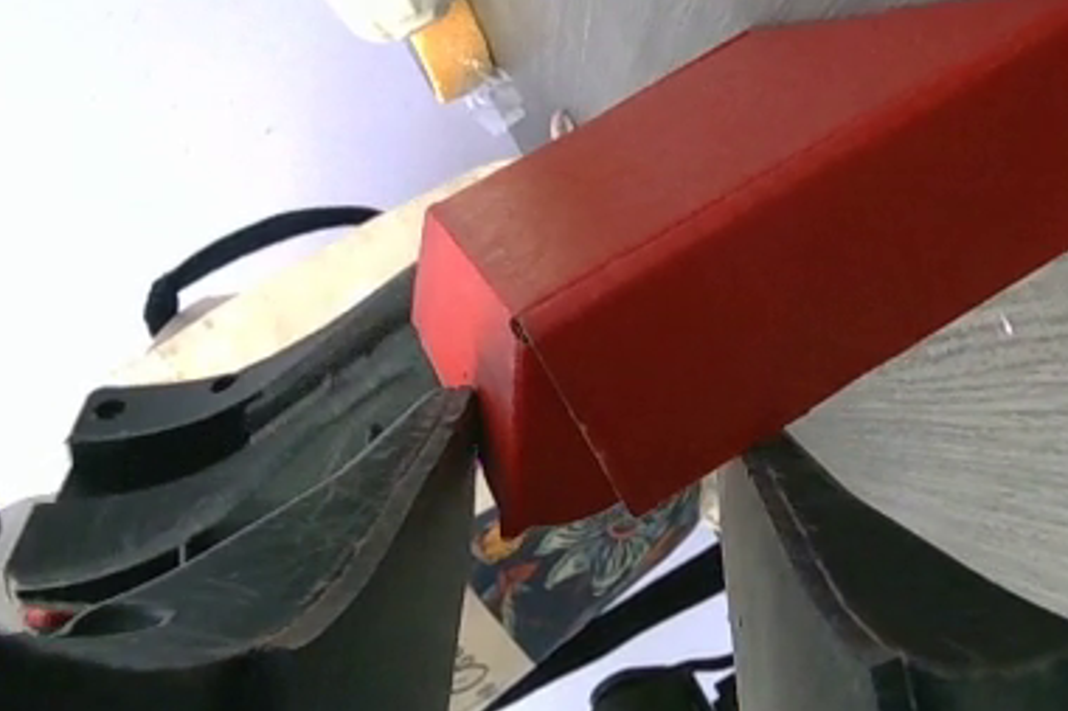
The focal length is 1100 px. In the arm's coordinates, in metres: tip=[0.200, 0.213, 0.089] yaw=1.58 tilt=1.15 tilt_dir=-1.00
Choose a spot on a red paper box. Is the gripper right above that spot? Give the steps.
Red paper box: at (653, 290)
Spot straight below the gripper: (1066, 173)
Offset right in the image ≈ -0.007 m
Offset up in the image ≈ 0.034 m (measured in the arm's xy plane; from this camera angle, the point appears below the landing spot)
Image right, in the arm's axes = (cos(yaw), sin(yaw)) = (cos(1.58), sin(1.58)) = (-0.009, 1.000)
Image up, in the arm's axes = (-sin(yaw), cos(yaw)) = (-1.000, -0.009)
Move = offset right × image right + offset up × image up = -0.007 × (-0.009, 1.000) + 0.034 × (-1.000, -0.009) = (-0.034, -0.007) m
Target = tip + move = (0.200, 0.213) + (-0.034, -0.007) = (0.166, 0.206) m
Distance to move = √((-0.034)² + (-0.007)²) = 0.035 m
Lined up (within 0.02 m)? 0.035 ≥ 0.02, so no
